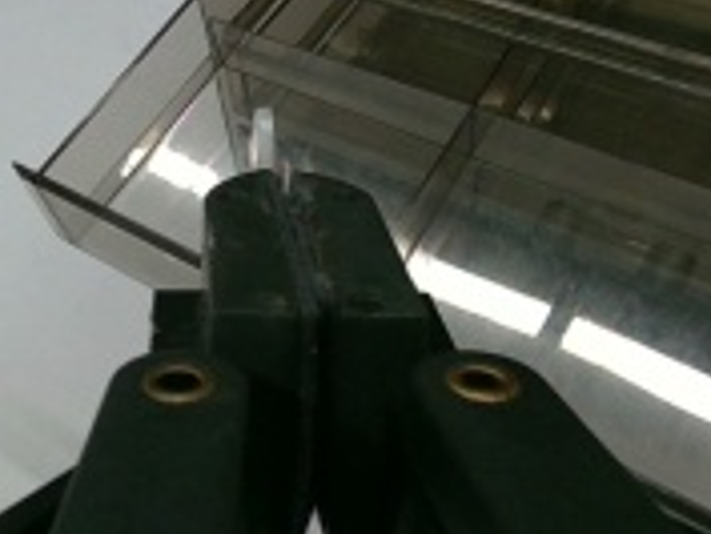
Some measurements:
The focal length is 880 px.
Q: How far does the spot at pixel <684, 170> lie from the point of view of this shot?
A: The spot at pixel <684, 170> sits about 19 centimeters away.
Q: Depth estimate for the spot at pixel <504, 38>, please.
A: Maybe 19 centimeters.
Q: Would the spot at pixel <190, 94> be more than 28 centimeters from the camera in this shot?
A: no
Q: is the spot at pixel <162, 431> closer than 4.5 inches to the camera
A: yes
